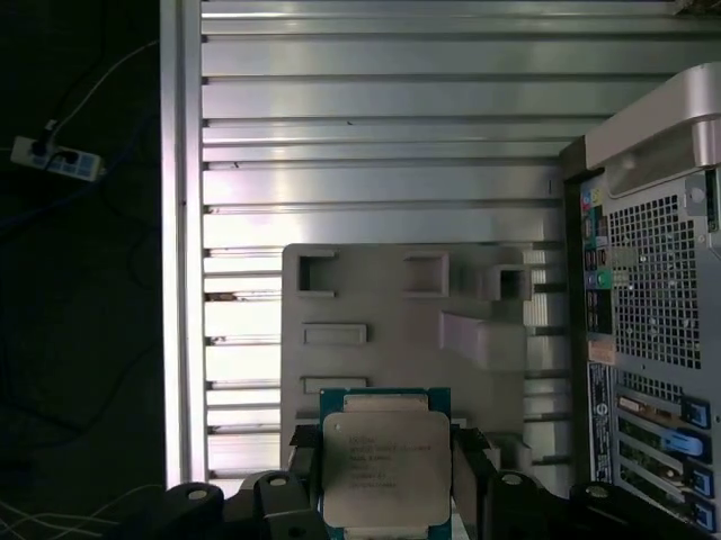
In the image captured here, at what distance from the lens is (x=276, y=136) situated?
406 mm

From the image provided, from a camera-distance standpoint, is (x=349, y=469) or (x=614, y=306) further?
(x=614, y=306)

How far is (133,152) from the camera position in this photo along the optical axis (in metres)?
1.201

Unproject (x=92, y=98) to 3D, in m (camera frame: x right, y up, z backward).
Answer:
(-0.732, 0.485, -1.205)

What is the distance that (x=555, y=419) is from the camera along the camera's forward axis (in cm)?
40.7

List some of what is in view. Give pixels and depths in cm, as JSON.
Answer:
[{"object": "cpu", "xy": [385, 464], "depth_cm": 14.2}, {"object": "grey plastic tray", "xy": [371, 296], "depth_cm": 39.8}, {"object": "power strip", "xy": [54, 159], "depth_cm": 117.6}]

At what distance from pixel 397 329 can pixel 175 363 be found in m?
0.200

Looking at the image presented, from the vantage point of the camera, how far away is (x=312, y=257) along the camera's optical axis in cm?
39.5

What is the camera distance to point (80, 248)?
1.183 m

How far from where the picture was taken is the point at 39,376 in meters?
1.171

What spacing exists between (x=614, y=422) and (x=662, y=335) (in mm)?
126

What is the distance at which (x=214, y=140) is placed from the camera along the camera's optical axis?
1.324 ft

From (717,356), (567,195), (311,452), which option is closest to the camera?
(311,452)

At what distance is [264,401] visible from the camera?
1.309 ft

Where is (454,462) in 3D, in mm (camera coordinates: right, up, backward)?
(30, -59, -140)

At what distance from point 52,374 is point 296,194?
3.723 feet

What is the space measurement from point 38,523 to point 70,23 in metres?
1.359

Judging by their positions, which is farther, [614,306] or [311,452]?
[614,306]
